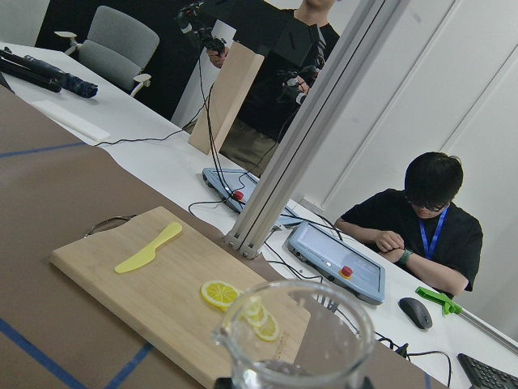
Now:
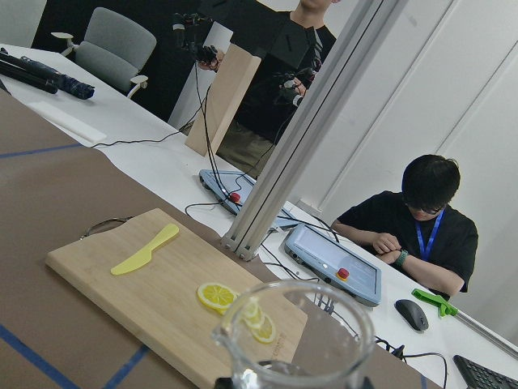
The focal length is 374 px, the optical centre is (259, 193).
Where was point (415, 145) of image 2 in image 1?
[419, 143]
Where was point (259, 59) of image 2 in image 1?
[262, 57]
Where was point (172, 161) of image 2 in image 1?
[176, 160]
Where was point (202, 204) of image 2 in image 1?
[206, 202]
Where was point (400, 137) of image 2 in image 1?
[403, 135]
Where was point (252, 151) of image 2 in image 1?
[255, 149]
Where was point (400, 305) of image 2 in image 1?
[404, 303]
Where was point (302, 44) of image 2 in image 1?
[305, 42]
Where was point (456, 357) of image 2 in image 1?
[460, 356]
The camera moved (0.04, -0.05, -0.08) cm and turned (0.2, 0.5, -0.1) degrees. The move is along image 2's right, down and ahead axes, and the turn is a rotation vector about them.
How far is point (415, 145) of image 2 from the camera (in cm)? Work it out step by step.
In image 1: (419, 143)
Lens distortion: small
Corrected for the turn = (419, 143) rotated by (-0.2, -0.5, 0.1) degrees = (415, 145)
Parallax in x = 415 - 415 = 0 px, too small to triangulate
Estimated depth ≈ 235.8 cm
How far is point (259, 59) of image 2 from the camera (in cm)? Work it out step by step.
In image 1: (262, 57)
Lens distortion: small
Corrected for the turn = (262, 57) rotated by (-0.2, -0.5, 0.1) degrees = (259, 58)
Parallax in y = 58 - 59 = -1 px, too small to triangulate
Estimated depth ≈ 128.8 cm
